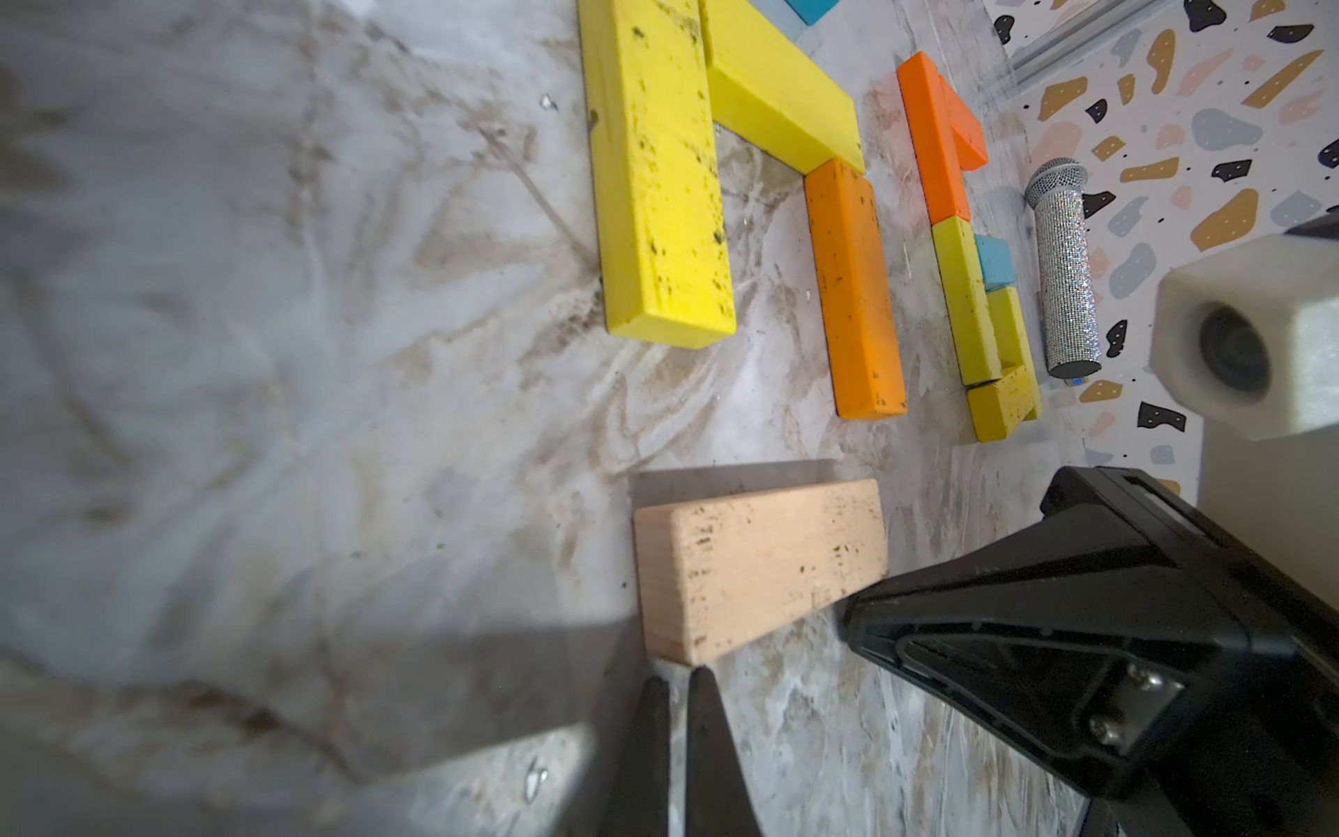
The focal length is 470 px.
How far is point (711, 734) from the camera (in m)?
0.077
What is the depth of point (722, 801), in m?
0.065
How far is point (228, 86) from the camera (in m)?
0.066
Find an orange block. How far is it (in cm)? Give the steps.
Pixel: (854, 289)
Endpoints: (834, 159), (874, 420)
Span in pixels = sqrt((874 - 834)^2 + (420 - 159)^2) = 264 px
True span: about 8.9 cm
Distance from the camera = focal length * true span / span in pixels = 470 * 8.9 / 264 = 15.8 cm
